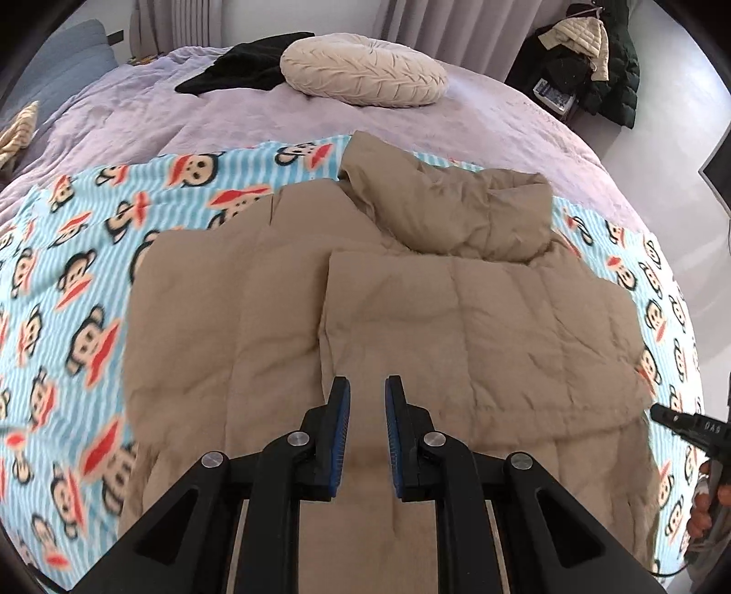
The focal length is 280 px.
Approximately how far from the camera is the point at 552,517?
0.044 metres

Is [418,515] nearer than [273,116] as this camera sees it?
Yes

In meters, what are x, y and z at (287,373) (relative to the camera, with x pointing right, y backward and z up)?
(-0.050, -0.168, -0.038)

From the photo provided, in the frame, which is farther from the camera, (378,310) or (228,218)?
(228,218)

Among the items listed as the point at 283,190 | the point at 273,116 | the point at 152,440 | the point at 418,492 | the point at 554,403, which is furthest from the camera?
the point at 273,116

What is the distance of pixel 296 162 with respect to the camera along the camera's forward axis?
290mm

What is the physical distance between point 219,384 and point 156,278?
0.103m

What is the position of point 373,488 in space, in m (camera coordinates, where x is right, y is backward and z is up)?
(0.004, -0.152, -0.111)

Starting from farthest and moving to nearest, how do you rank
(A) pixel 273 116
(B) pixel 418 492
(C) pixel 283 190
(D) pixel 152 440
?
1. (A) pixel 273 116
2. (C) pixel 283 190
3. (D) pixel 152 440
4. (B) pixel 418 492

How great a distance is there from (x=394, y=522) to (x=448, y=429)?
7.2 centimetres

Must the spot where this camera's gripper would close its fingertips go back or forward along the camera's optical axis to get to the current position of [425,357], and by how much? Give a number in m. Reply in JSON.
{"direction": "forward", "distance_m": 0.055}

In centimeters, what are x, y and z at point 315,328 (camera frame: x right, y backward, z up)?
(-3.4, -18.0, -1.1)

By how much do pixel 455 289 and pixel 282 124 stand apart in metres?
0.370

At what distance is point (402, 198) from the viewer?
0.728 ft

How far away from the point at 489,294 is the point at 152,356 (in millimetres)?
259

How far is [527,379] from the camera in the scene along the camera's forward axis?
192 mm

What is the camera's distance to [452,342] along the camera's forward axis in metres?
0.192

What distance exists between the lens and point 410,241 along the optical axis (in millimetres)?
230

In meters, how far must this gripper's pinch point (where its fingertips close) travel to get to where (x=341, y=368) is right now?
0.045

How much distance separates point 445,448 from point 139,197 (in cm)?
39.5

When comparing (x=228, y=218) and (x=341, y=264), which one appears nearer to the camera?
(x=341, y=264)

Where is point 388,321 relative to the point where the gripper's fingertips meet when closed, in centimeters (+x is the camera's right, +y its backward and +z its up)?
(1.4, -5.9, 2.8)

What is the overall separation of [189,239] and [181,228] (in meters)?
0.075

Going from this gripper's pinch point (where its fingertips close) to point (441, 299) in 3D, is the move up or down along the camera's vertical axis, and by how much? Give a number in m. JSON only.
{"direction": "up", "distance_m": 0.044}

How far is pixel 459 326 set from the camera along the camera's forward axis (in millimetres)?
198

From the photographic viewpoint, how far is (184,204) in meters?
0.250

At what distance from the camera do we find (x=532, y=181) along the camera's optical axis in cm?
25.7
